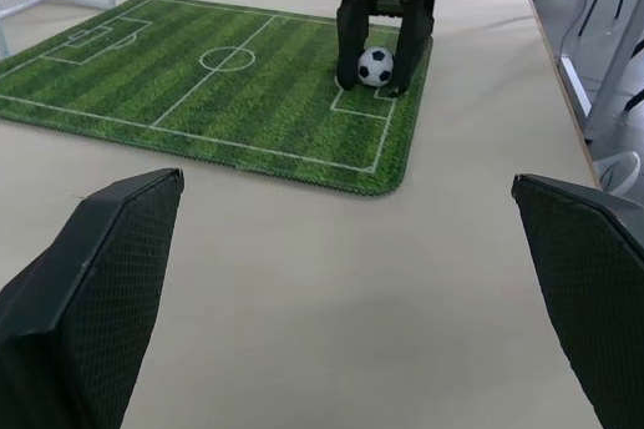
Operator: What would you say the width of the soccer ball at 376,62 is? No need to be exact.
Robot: The soccer ball at 376,62: about 2 cm.
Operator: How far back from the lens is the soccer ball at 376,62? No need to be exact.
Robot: About 26 cm.
